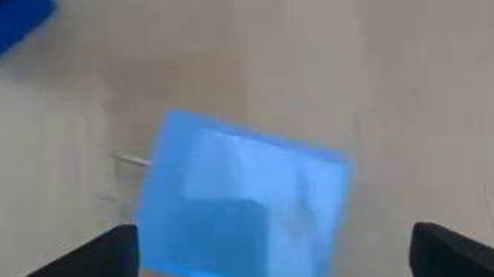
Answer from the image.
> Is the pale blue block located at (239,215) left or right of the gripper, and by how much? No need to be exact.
Close to 1 centimetre to the left.
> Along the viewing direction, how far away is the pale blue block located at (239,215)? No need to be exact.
Maybe 13 centimetres.
